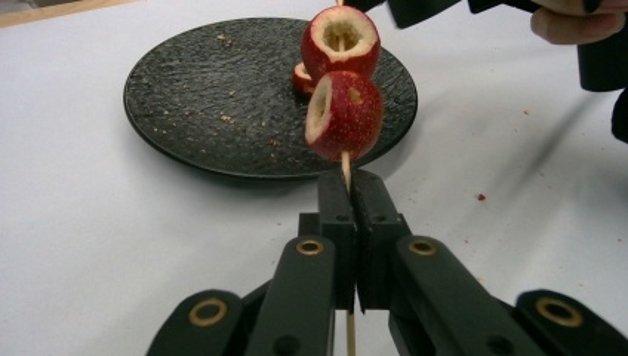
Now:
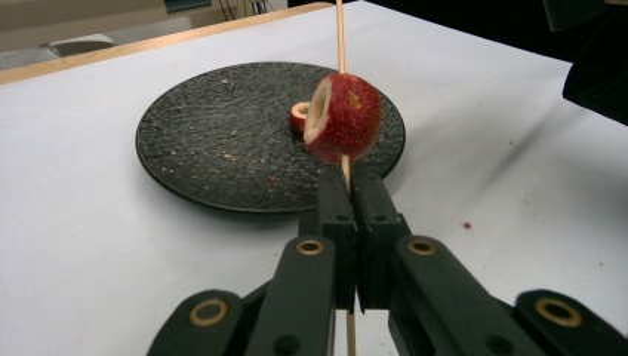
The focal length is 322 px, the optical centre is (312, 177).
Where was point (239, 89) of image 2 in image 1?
[236, 47]
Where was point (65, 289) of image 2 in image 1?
[50, 258]
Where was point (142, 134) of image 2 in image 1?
[131, 91]
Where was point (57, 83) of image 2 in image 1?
[33, 34]
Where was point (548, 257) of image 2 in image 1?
[565, 231]
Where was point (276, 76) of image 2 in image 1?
[277, 33]
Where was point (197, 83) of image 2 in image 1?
[191, 38]
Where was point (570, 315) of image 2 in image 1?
on the gripper
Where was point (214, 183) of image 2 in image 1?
[211, 146]
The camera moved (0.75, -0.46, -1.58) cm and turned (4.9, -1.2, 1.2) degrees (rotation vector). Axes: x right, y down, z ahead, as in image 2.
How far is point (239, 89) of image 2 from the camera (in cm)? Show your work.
In image 1: (236, 47)
Lens distortion: small
Without the rotation = (236, 47) rotated by (-4.9, 1.2, -1.2) degrees = (243, 80)
Disparity in y = 80 - 89 = -9 px, too small to triangulate
Depth by eye ~ 30.7 cm
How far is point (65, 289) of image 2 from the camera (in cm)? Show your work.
In image 1: (50, 258)
Lens distortion: small
Without the rotation = (50, 258) rotated by (-4.9, 1.2, -1.2) degrees = (56, 292)
Disparity in x = 56 - 65 = -9 px, too small to triangulate
Depth by eye ~ 17.0 cm
